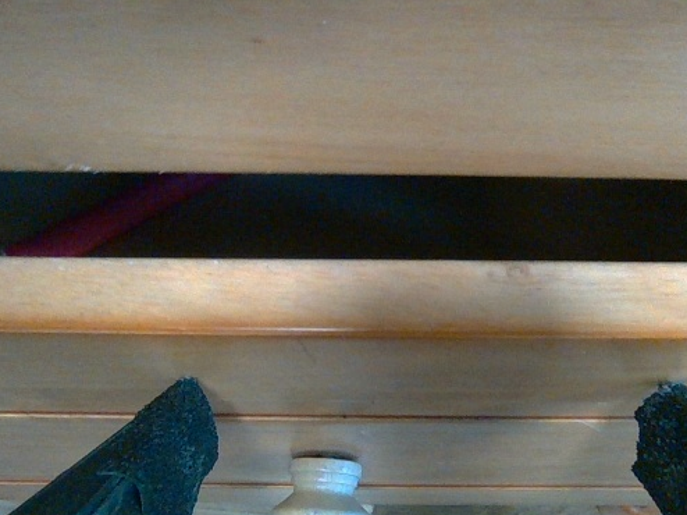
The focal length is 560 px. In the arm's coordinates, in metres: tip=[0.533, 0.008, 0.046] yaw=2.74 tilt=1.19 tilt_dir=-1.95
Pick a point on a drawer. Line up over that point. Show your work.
Drawer: pixel (367, 297)
Spot straight below the gripper: (411, 396)
Offset right in the picture: about -0.008 m
Offset up in the picture: about 0.000 m
Picture right, in the arm's axes = (cos(yaw), sin(yaw)) = (cos(2.74), sin(2.74)) = (-0.920, 0.391)
Picture up, in the arm's axes = (-sin(yaw), cos(yaw)) = (-0.391, -0.920)
Move = offset right * picture right + offset up * picture up = -0.008 * (-0.920, 0.391) + 0.000 * (-0.391, -0.920) = (0.007, -0.003) m
Target = tip + move = (0.533, 0.008) + (0.007, -0.003) = (0.540, 0.005) m
Distance to move = sqrt(0.007^2 + (-0.003)^2) = 0.008 m
Lined up before the move (within 0.02 m)? 0.008 < 0.02, so yes
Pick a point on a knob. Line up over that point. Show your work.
Knob: pixel (321, 500)
Spot straight below the gripper: (411, 396)
Offset right in the picture: about -0.019 m
Offset up in the picture: about -0.010 m
Picture right, in the arm's axes = (cos(yaw), sin(yaw)) = (cos(2.74), sin(2.74)) = (-0.920, 0.391)
Picture up, in the arm's axes = (-sin(yaw), cos(yaw)) = (-0.391, -0.920)
Move = offset right * picture right + offset up * picture up = -0.019 * (-0.920, 0.391) + (-0.010) * (-0.391, -0.920) = (0.021, 0.002) m
Target = tip + move = (0.533, 0.008) + (0.021, 0.002) = (0.554, 0.010) m
Distance to move = sqrt(0.021^2 + 0.002^2) = 0.021 m
Lined up before the move (within 0.02 m)? 0.021 >= 0.02, so no
